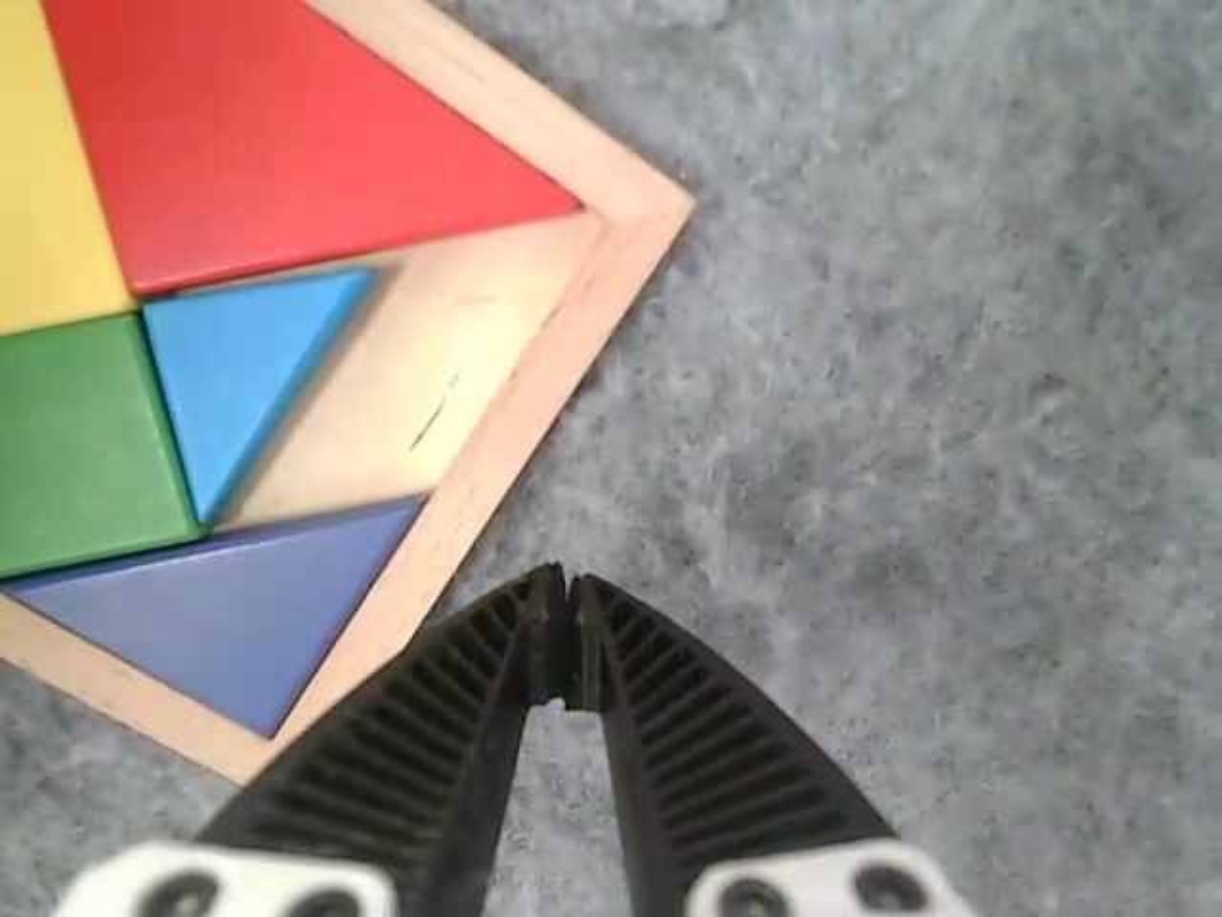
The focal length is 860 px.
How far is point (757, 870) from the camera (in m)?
0.08
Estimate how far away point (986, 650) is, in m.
0.16
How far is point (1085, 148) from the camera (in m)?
0.14
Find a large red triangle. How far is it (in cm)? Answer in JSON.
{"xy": [287, 132], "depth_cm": 12.5}
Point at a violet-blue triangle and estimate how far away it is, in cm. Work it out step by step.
Location: (230, 612)
Edge pixels: (210, 538), (250, 730)
Apparent size = sqrt((250 - 210)**2 + (730 - 538)**2) = 196 px
Physical size ~ 3.3 cm
Depth = focal length * physical size / apparent size = 860 * 3.3 / 196 = 14.5 cm
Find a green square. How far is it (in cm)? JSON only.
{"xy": [75, 440], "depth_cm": 13.3}
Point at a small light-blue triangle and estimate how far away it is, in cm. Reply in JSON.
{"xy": [239, 375], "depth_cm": 13.3}
